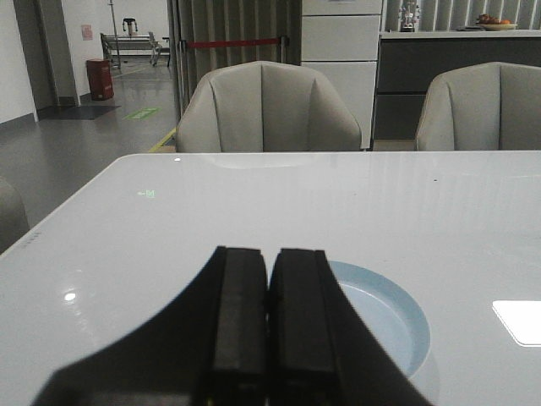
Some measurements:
Prompt: Say which is more distant from the camera: the point at (172, 262) or the point at (74, 227).
Response: The point at (74, 227)

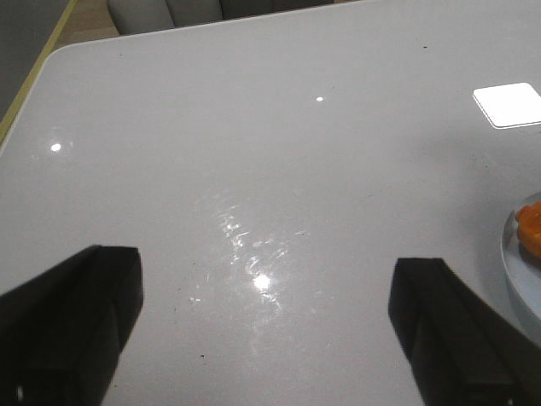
Prompt: Say which is more distant from the camera: the point at (491, 108) or the point at (375, 284).
Response: The point at (491, 108)

